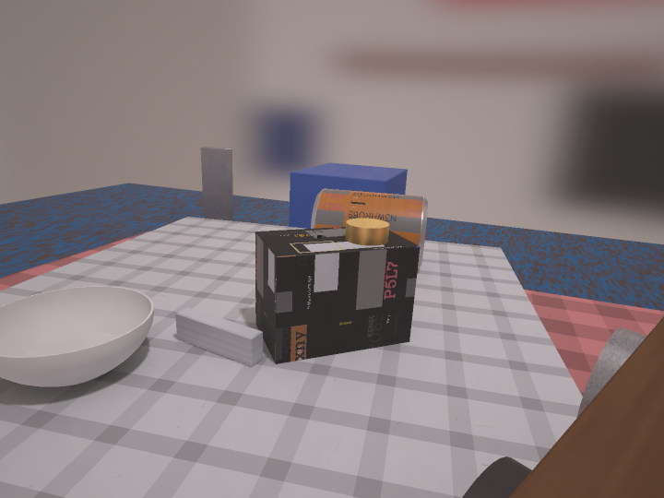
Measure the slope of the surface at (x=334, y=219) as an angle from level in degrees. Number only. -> 67
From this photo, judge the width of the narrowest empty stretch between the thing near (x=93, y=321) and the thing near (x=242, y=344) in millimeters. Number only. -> 16
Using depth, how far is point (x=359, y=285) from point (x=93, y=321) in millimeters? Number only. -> 175
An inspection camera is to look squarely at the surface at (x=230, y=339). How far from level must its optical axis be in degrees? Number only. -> 0
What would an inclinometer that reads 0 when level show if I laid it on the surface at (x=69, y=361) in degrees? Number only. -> 81
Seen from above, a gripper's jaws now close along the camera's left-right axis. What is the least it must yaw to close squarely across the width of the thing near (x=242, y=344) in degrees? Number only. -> 62
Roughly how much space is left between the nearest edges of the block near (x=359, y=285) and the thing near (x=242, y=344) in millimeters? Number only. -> 6
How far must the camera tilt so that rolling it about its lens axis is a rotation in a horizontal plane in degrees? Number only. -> 73
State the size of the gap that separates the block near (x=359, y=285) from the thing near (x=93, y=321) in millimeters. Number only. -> 66
